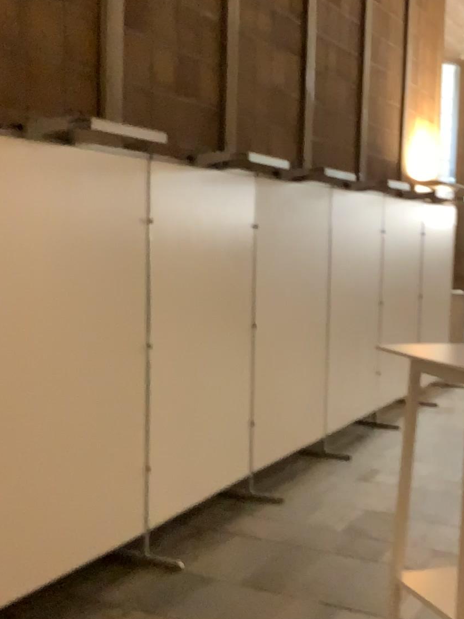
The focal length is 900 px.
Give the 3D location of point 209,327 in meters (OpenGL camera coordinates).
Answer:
(-0.12, -0.09, -4.78)

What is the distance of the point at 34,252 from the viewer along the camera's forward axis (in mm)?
3519

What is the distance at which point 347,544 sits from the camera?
455 cm

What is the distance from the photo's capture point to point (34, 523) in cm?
361

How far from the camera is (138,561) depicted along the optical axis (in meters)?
4.30

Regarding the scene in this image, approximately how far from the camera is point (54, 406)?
3.68m

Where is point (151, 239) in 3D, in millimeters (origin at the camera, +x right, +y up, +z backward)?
(-387, 334, -4281)

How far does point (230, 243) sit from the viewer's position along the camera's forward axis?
4912 mm

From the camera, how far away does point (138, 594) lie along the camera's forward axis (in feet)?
12.9

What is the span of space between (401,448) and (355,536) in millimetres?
1700

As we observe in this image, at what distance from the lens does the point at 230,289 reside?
4925 mm

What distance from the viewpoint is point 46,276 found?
3.59 metres

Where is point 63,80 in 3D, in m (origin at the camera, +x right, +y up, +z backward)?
(-0.76, 1.03, -4.03)
